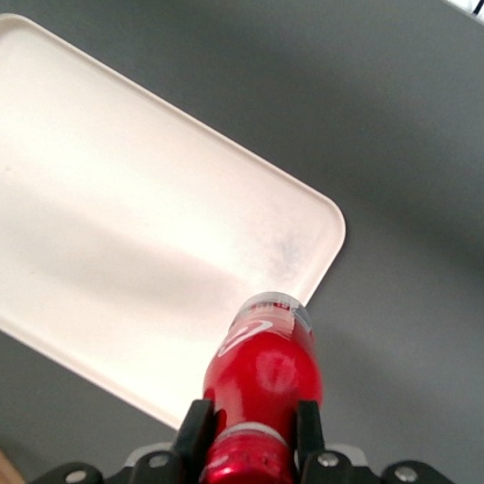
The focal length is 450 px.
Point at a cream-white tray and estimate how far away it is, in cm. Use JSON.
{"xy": [73, 210], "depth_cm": 42.4}
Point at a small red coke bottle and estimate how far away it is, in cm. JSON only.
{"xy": [262, 370], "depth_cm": 15.9}
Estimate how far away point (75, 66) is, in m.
0.41
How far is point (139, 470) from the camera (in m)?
0.10
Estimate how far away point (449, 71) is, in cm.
40.5
